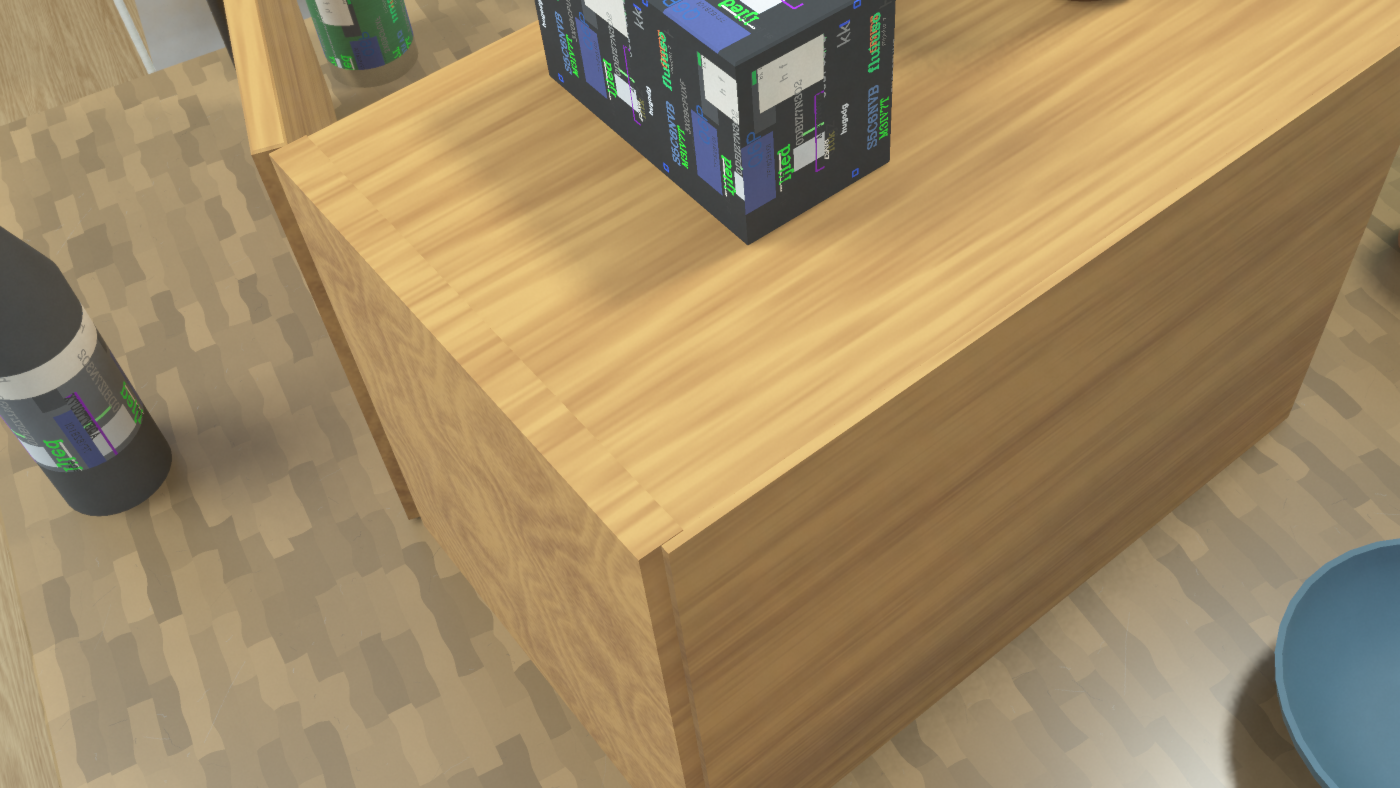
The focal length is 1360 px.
**Question:** Could you estimate how far point x=1128, y=543 is from the camera? Answer in a sentence.
**Answer:** The distance from the camera to point x=1128, y=543 comes out to 66.1 cm.

**Question:** Please report the distance between the lens and point x=1011, y=165. Answer in a sentence.
**Answer:** Seen from the camera, point x=1011, y=165 lies at a depth of 47.7 cm.

**Question:** Quick one: depth of point x=1207, y=576? Answer in a sentence.
**Answer:** Point x=1207, y=576 is at a depth of 65.0 cm.

**Question:** Does point x=586, y=40 lie beyond 60 cm of the camera? (yes/no)
**Answer:** no

**Question:** How far away from the viewer does point x=1281, y=423 sit? Answer in a sentence.
**Answer:** In camera coordinates, point x=1281, y=423 has a depth of 70.3 cm.

**Question:** Point x=836, y=37 is how far from the camera? Answer in a sentence.
**Answer:** Point x=836, y=37 sits 42.4 cm from the camera.

**Question:** Let me know the depth of point x=1257, y=315. Answer in a sentence.
**Answer:** The camera is separated from point x=1257, y=315 by 58.1 cm.

